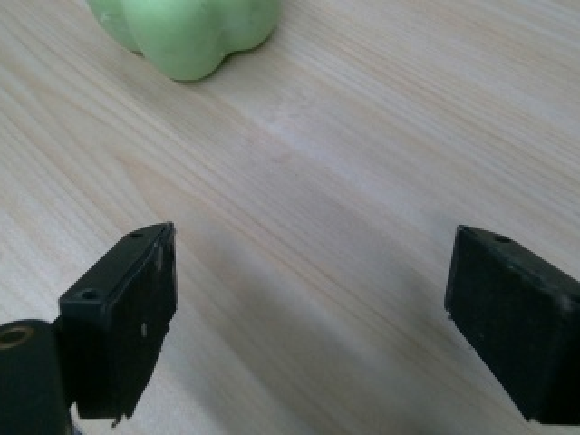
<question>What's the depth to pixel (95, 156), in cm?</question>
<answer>Estimated at 13.7 cm.</answer>
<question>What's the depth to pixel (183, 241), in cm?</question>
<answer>Estimated at 12.6 cm.</answer>
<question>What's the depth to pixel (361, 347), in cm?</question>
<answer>Estimated at 11.4 cm.</answer>
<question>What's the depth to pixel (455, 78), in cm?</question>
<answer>Estimated at 13.7 cm.</answer>
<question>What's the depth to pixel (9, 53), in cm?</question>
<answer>Estimated at 15.3 cm.</answer>
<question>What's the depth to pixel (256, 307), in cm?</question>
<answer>Estimated at 11.9 cm.</answer>
